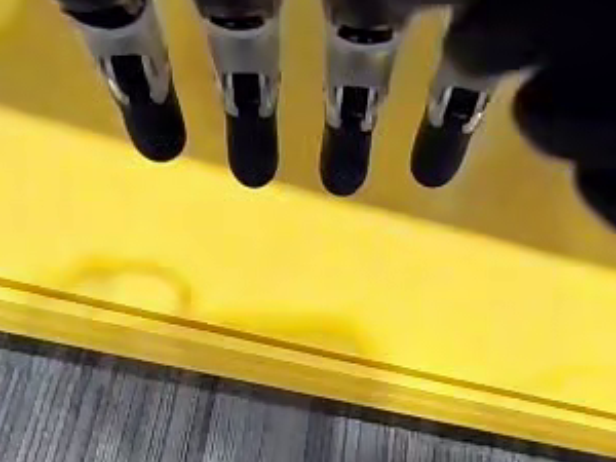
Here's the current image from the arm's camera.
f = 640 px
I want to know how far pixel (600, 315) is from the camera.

It's 47.5 centimeters away.

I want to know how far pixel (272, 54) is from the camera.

It's 13.6 centimeters away.

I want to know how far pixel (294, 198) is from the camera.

It's 48.1 centimeters away.

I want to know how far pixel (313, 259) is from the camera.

It's 45.8 centimeters away.

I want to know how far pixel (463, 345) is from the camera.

It's 44.5 centimeters away.

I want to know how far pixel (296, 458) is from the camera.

It's 60.6 centimeters away.

